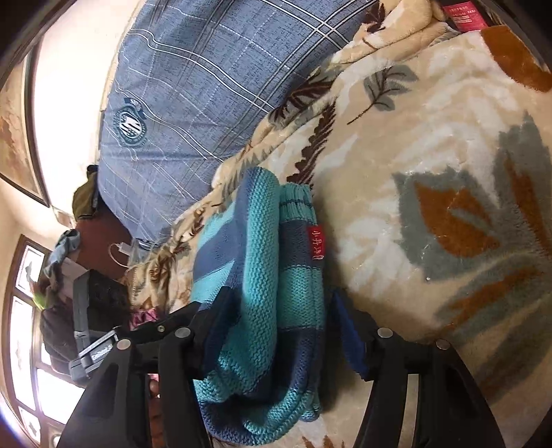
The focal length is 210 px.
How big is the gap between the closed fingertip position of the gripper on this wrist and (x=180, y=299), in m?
0.395

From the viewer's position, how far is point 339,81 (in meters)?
0.195

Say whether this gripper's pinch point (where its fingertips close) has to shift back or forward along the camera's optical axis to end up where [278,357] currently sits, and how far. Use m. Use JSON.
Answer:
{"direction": "back", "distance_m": 0.034}

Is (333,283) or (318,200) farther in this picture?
(318,200)

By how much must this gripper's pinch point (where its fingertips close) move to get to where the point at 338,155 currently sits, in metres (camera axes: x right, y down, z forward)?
(0.049, -0.102, 0.035)

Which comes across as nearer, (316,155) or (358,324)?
(358,324)

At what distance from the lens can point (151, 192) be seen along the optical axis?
496mm

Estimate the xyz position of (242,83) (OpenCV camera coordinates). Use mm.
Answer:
(-56, -229, 259)

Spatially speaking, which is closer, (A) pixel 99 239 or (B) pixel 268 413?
(B) pixel 268 413

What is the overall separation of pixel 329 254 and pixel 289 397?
90 mm

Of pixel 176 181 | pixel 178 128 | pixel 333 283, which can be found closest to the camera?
pixel 333 283

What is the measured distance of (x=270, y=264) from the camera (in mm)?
108

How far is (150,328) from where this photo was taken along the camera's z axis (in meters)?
0.126

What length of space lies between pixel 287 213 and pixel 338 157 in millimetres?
75

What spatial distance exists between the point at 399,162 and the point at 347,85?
146mm

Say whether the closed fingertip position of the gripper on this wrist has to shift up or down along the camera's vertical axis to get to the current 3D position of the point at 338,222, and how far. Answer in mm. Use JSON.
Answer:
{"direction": "up", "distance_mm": 44}

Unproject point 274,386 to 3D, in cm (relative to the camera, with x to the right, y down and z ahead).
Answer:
(-0.2, 7.8, 8.8)

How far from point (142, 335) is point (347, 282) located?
146 millimetres

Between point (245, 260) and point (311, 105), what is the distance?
0.227 m

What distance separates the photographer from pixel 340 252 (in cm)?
12.9

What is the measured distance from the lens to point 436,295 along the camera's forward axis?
0.074 metres

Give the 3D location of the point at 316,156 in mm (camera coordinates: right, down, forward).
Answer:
(37, -77, 198)

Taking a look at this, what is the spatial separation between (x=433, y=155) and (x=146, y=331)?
0.220 meters

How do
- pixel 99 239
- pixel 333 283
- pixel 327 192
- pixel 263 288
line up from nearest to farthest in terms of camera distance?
1. pixel 263 288
2. pixel 333 283
3. pixel 327 192
4. pixel 99 239

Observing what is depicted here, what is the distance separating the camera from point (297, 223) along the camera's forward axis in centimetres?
12.8

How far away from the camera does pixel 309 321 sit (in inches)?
3.89

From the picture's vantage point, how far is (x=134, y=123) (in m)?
0.353
